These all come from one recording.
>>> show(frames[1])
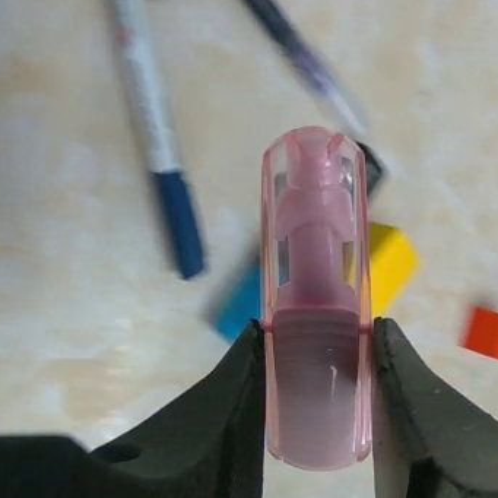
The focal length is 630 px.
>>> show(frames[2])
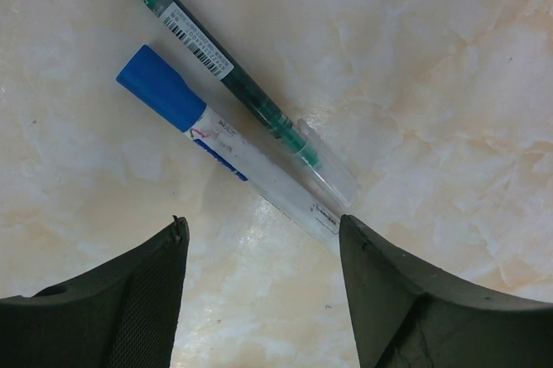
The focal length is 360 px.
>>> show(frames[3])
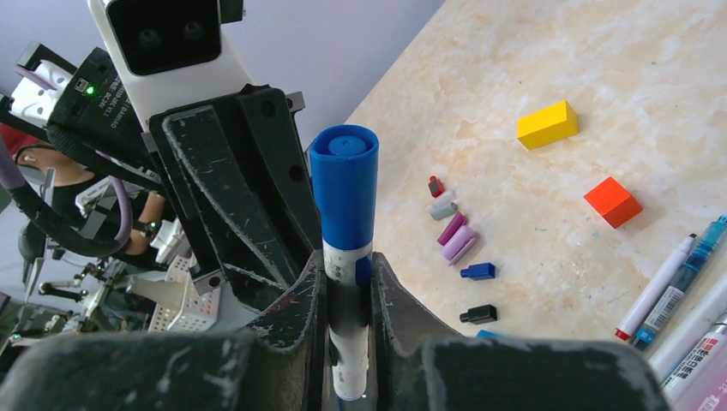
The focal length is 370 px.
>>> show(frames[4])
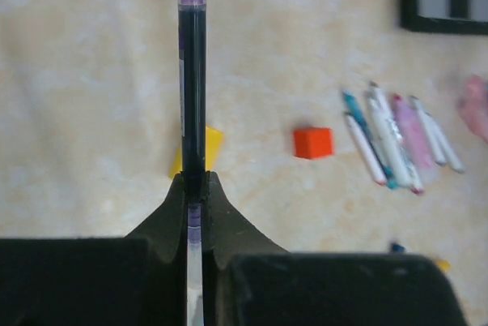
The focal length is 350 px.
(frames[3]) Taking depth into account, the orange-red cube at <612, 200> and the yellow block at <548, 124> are 10.9cm apart.
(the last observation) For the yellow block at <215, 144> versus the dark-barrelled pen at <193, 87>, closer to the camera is the dark-barrelled pen.
